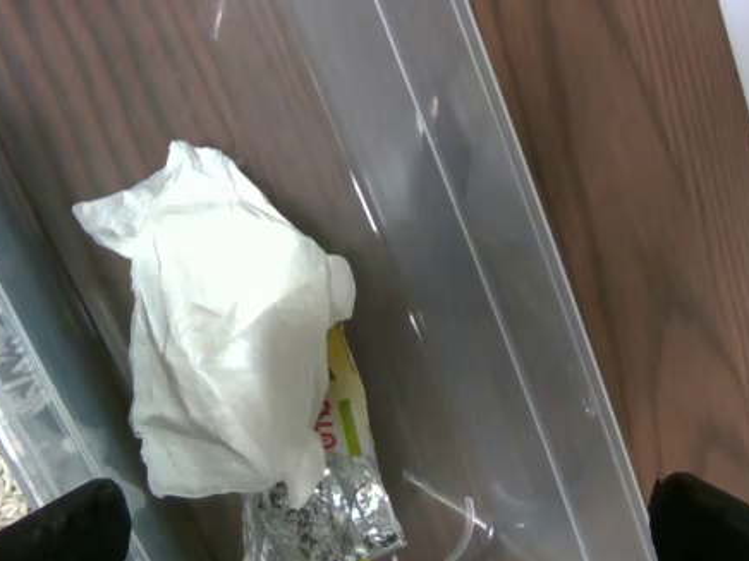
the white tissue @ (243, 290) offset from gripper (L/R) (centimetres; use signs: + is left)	+4.8
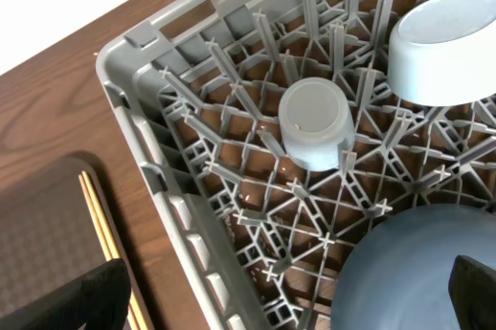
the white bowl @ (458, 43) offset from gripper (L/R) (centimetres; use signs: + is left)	-12.3
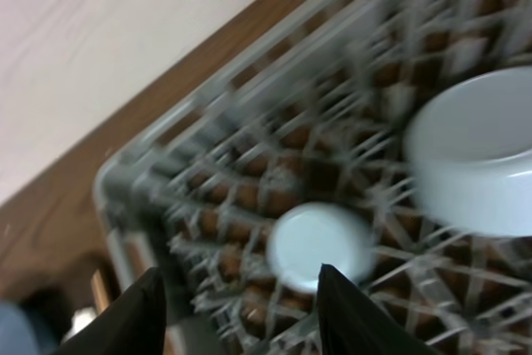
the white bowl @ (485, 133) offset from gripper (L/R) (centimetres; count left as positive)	-13.9
